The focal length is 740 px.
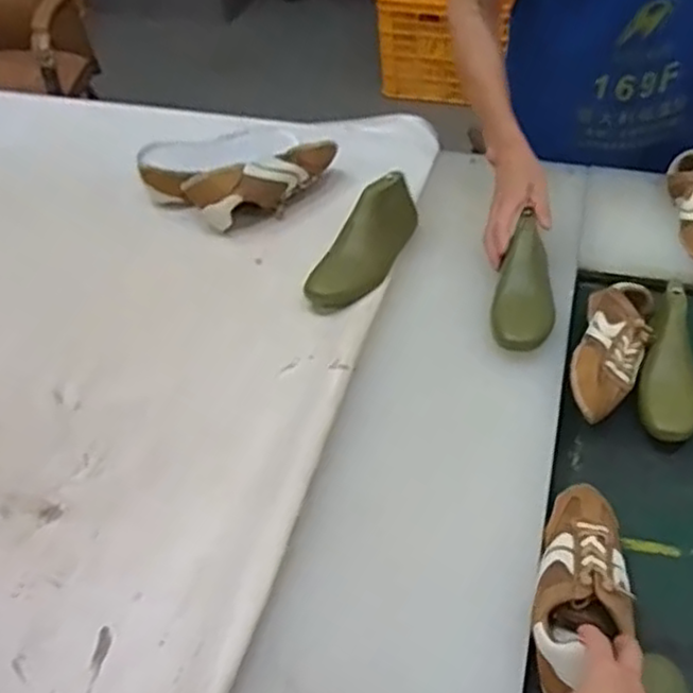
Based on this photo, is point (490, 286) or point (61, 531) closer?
point (61, 531)

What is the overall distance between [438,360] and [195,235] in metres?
0.440

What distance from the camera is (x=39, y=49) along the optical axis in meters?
2.088

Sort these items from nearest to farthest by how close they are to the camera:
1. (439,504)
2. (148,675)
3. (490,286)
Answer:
(148,675) < (439,504) < (490,286)

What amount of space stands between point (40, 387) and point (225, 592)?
0.365 metres

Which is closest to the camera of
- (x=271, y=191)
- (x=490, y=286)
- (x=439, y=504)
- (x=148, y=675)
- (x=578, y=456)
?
(x=148, y=675)

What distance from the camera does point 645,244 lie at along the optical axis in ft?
3.420

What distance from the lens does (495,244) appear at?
932 millimetres

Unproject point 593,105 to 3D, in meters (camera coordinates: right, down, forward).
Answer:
(0.372, -0.358, 1.094)

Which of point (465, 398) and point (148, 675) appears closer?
point (148, 675)

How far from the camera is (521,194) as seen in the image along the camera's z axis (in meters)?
0.933

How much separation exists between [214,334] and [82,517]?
269 millimetres

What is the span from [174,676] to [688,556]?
488mm

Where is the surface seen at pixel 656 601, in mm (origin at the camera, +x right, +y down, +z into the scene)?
(297, 246, 653)

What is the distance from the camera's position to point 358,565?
0.664 m

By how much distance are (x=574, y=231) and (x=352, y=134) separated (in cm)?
44.6

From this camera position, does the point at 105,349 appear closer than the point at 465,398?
No

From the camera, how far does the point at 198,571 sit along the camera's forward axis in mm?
699

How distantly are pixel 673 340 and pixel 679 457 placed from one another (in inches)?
5.62

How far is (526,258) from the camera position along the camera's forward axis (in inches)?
35.53

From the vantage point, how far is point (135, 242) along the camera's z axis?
3.692 ft

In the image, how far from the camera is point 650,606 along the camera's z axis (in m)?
0.651

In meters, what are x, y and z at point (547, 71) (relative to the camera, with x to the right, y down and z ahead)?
(0.298, -0.398, 1.088)
